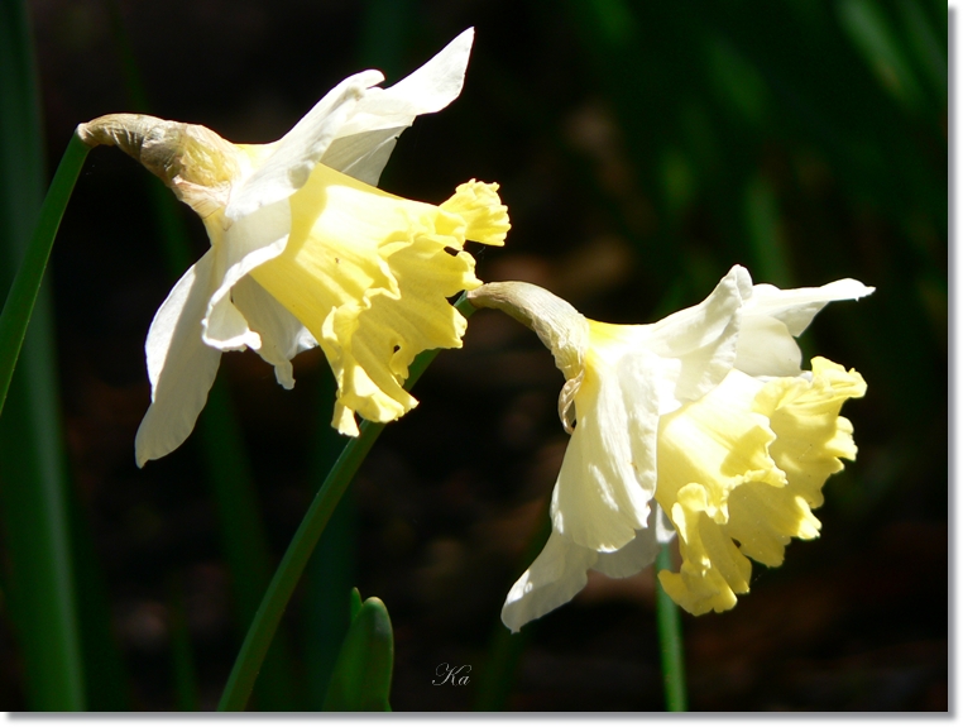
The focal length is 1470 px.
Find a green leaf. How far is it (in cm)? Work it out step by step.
Position in the image: (364, 661)
Edge pixels: (354, 711), (375, 598)
Size in pixels = sqrt((375 - 354)**2 + (711 - 598)**2) = 115 px
Physical size ~ 2.2 cm
Distance = focal length * physical size / size in pixels = 1470 * 2.2 / 115 = 28.1 cm
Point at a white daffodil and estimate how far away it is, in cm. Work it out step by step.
Position in the image: (308, 249)
Edge pixels: (138, 431), (472, 37)
Size in pixels = sqrt((472 - 138)**2 + (431 - 37)**2) = 517 px
Physical size ~ 8.9 cm
Distance = focal length * physical size / size in pixels = 1470 * 8.9 / 517 = 25.3 cm
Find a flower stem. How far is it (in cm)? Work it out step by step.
Position in the image: (305, 550)
Edge pixels: (218, 706), (460, 300)
Size in pixels = sqrt((460 - 218)**2 + (706 - 300)**2) = 473 px
Physical size ~ 8.9 cm
Distance = focal length * physical size / size in pixels = 1470 * 8.9 / 473 = 27.7 cm
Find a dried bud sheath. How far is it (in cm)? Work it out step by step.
Position in the image: (172, 154)
Edge pixels: (81, 124), (230, 181)
Size in pixels = sqrt((230 - 81)**2 + (181 - 124)**2) = 160 px
Physical size ~ 2.7 cm
Distance = focal length * physical size / size in pixels = 1470 * 2.7 / 160 = 24.8 cm
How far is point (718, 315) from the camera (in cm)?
25.2
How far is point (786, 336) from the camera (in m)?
0.276
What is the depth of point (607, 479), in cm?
25.3
